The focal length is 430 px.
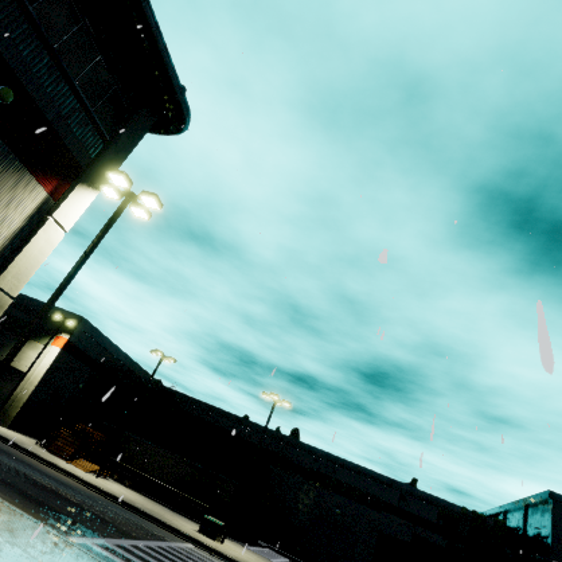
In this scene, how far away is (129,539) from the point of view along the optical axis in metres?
20.0

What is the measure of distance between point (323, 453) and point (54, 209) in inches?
1942

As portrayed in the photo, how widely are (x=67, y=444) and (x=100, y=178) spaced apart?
29702mm

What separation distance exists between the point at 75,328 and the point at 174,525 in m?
22.0

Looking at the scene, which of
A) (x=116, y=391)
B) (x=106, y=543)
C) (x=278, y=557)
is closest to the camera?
(x=106, y=543)

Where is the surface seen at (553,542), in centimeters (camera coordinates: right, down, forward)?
(2797, 2618, 4846)

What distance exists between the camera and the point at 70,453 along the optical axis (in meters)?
36.2

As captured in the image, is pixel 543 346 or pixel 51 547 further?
pixel 51 547

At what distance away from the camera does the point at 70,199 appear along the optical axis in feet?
45.0

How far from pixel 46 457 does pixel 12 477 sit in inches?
485

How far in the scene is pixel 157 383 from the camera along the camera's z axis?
61.0 meters

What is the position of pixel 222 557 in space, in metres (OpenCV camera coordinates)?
(-3.33, 15.31, 26.91)

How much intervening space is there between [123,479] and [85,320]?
14.9m

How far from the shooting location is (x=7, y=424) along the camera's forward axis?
3924 cm

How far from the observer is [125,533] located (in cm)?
2101

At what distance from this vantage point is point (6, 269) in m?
12.4

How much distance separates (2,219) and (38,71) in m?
4.30

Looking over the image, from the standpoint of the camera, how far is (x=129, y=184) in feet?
47.8

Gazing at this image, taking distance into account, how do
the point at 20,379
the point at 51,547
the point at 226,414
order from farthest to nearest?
1. the point at 226,414
2. the point at 20,379
3. the point at 51,547

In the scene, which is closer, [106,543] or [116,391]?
[106,543]

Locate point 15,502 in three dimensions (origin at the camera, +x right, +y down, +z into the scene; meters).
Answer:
(-9.59, 7.75, 16.81)

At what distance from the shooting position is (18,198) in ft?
40.1
